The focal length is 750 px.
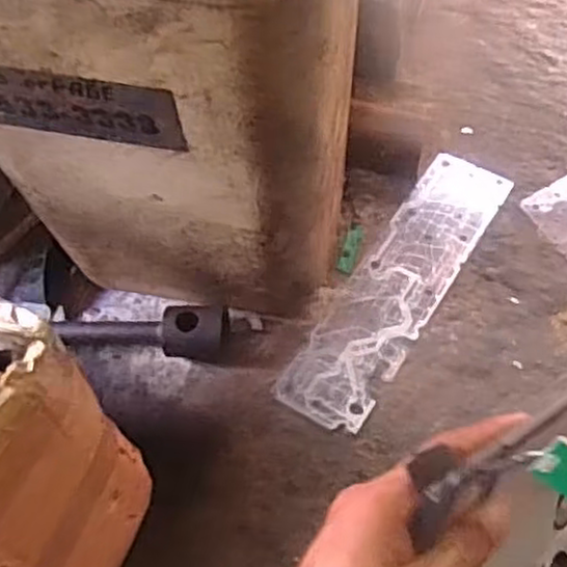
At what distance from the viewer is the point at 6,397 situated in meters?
0.488

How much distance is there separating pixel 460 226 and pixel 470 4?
0.418 meters

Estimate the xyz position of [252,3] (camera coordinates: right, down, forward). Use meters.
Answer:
(-0.018, -0.175, 0.475)

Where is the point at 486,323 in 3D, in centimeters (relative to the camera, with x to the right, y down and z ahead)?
(25.0, 4.9, 90.3)

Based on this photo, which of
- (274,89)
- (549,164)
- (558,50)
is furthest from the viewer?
(558,50)

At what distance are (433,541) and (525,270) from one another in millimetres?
679

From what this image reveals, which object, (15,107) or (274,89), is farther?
(15,107)

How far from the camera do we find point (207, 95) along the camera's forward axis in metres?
0.563

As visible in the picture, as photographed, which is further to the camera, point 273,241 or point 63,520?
point 273,241

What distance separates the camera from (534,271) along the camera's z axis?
3.059ft

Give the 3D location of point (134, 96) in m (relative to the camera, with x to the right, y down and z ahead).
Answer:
(-0.110, -0.142, 0.586)

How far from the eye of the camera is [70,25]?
535 millimetres

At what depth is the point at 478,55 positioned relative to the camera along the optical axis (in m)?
1.103

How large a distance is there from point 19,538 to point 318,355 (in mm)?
431

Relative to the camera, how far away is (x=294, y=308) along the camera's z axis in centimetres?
87.7

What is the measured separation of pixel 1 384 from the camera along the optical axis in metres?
0.489

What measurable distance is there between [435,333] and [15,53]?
54.6cm

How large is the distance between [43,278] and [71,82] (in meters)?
0.383

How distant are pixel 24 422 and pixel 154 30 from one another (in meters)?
0.266

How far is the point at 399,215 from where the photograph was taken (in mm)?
975

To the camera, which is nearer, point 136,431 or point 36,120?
point 36,120

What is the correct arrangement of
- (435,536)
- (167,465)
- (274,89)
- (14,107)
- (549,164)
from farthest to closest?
(549,164) → (167,465) → (14,107) → (274,89) → (435,536)

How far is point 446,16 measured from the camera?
114.9 cm
